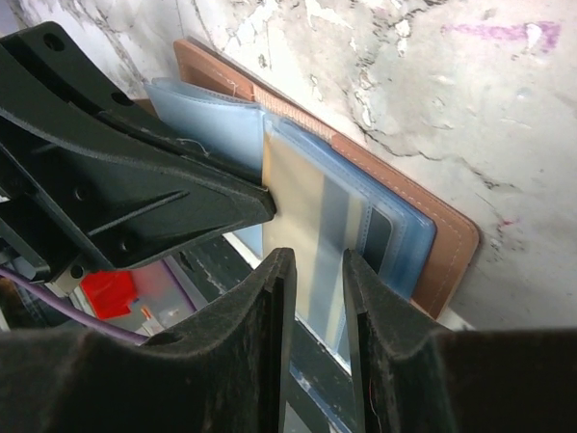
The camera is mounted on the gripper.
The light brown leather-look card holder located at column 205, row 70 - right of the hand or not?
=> nope
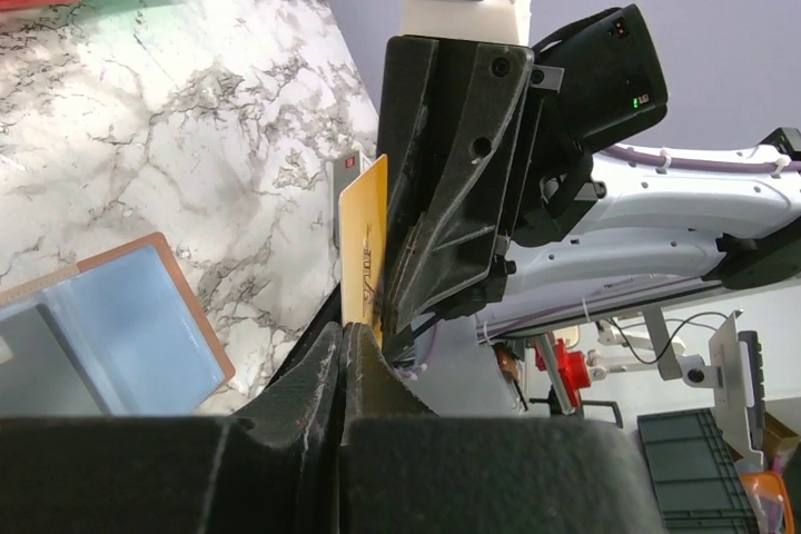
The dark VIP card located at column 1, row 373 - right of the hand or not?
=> nope
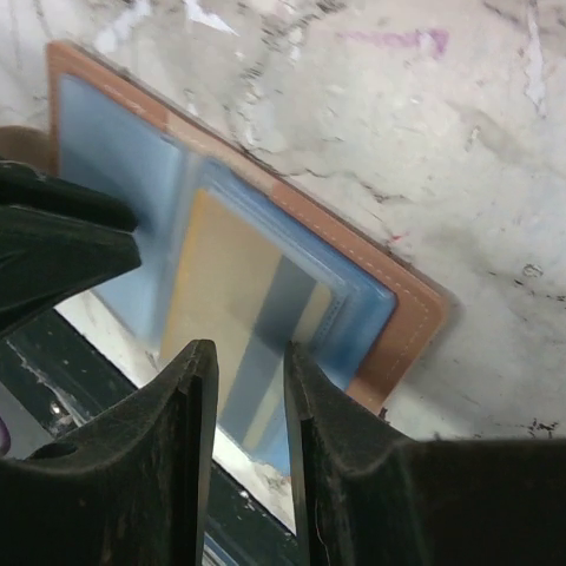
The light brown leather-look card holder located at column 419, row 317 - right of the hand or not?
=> yep
